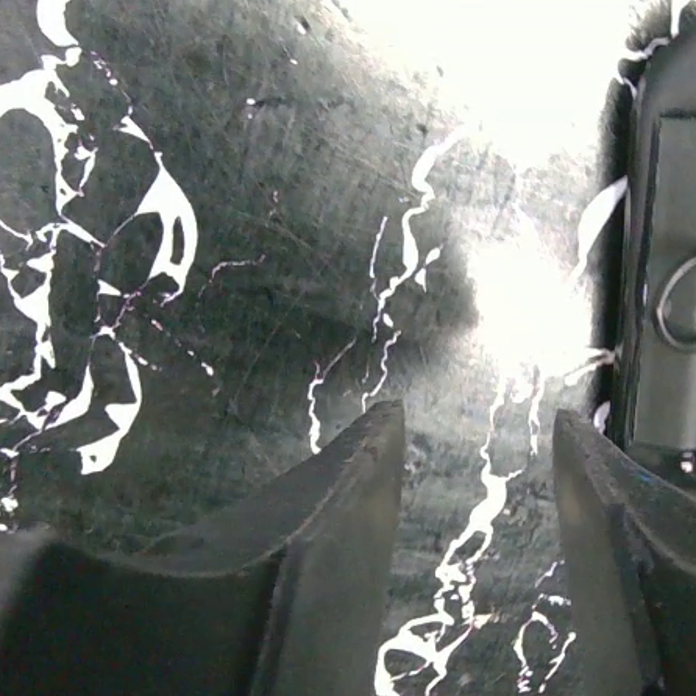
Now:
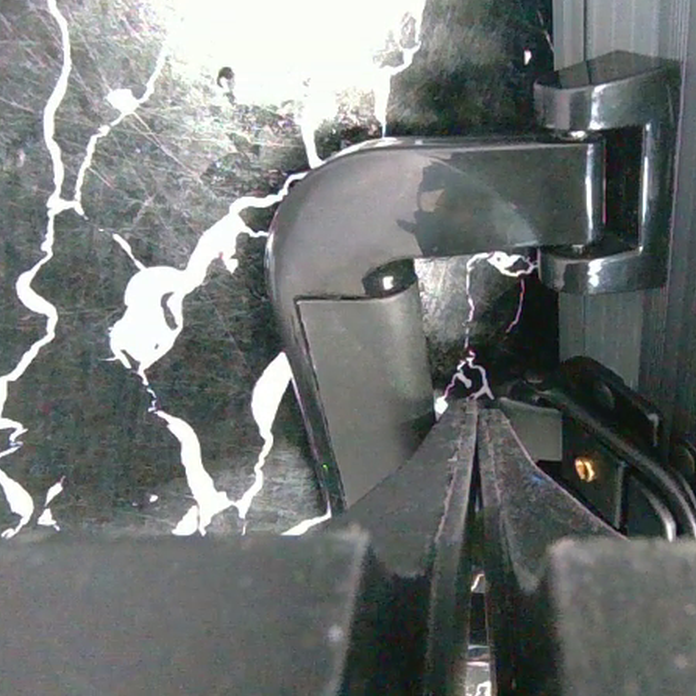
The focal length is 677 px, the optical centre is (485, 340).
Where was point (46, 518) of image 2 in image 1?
[420, 277]
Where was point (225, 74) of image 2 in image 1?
out of view
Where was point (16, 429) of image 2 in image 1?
[428, 194]
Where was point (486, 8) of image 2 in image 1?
out of view
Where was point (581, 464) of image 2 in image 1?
out of view
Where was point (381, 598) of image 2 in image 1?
on the gripper
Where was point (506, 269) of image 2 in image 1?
out of view
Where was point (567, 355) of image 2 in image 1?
out of view
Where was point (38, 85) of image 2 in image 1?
out of view
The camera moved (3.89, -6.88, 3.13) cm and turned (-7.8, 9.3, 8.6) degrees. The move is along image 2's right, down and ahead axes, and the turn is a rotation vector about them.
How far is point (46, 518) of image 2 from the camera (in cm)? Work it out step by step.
Match in image 1: (420, 277)
Lens distortion: too large to triangulate
Depth ≈ 13.1 cm
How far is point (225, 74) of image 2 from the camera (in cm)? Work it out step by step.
Match in image 1: out of view, so can't triangulate
Depth ≈ 11.2 cm
